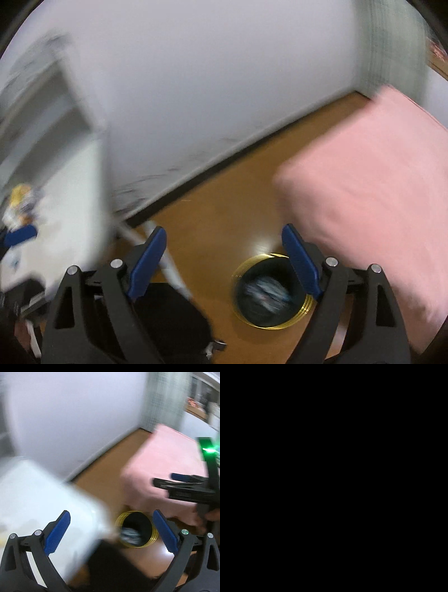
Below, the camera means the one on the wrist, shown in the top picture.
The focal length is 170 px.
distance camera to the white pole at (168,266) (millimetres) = 740
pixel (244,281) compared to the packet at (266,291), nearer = pixel (244,281)
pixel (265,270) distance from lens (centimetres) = 62.1
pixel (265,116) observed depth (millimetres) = 1041
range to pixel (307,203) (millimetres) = 415
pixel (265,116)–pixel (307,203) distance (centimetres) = 79.4
